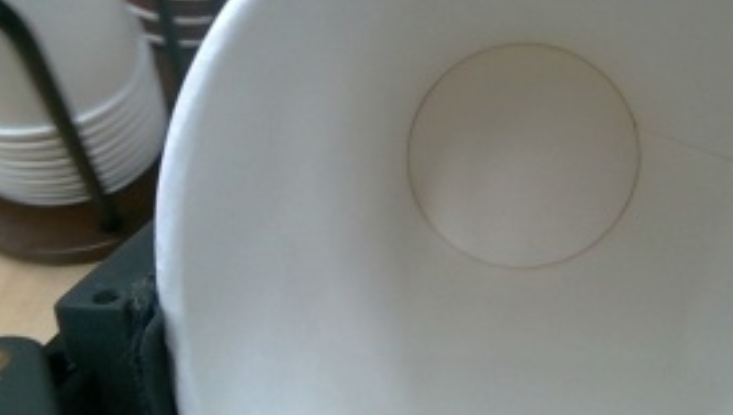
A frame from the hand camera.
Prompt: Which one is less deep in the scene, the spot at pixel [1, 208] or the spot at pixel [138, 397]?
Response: the spot at pixel [138, 397]

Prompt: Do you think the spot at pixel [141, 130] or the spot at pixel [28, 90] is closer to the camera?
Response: the spot at pixel [28, 90]

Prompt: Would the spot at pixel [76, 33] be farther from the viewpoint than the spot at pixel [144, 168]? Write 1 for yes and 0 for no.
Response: 0

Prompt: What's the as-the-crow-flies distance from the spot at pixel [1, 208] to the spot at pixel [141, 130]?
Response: 6.0 centimeters

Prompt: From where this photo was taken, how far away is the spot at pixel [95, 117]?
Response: 21.1 centimeters

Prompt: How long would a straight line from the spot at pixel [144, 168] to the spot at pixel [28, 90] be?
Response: 6.1 centimeters

